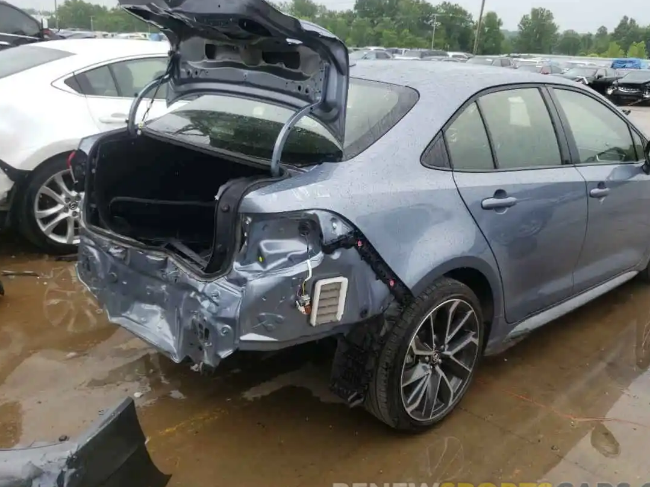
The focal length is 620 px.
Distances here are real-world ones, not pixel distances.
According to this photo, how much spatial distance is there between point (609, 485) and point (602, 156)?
2055 mm

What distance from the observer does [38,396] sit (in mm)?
3249

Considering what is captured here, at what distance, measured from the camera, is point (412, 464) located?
285 cm

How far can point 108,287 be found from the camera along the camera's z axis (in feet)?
9.91

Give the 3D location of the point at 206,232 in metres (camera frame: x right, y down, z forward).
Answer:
(-0.67, -0.06, 3.57)

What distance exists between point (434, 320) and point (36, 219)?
3390 mm

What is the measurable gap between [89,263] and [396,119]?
1.68 m

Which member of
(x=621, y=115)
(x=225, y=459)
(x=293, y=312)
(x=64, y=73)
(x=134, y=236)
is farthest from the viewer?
(x=64, y=73)

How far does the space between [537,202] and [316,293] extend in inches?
57.9

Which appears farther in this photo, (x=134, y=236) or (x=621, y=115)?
(x=621, y=115)

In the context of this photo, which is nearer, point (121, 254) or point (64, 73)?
point (121, 254)

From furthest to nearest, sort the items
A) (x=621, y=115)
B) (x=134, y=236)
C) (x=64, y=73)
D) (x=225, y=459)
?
(x=64, y=73), (x=621, y=115), (x=134, y=236), (x=225, y=459)

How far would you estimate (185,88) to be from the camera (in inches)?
125

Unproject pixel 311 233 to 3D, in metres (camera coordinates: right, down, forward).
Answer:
(-0.05, -0.04, 2.39)

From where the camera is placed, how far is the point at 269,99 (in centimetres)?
278

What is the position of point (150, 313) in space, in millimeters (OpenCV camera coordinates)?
(-777, 311, 2806)

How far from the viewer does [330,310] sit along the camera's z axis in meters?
2.46

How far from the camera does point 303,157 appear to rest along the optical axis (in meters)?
2.65

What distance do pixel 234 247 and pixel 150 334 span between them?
69 cm

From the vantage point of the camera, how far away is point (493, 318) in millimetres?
3209

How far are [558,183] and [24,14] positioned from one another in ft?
37.2

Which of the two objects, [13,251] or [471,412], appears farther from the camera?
[13,251]

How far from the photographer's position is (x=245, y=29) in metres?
2.53
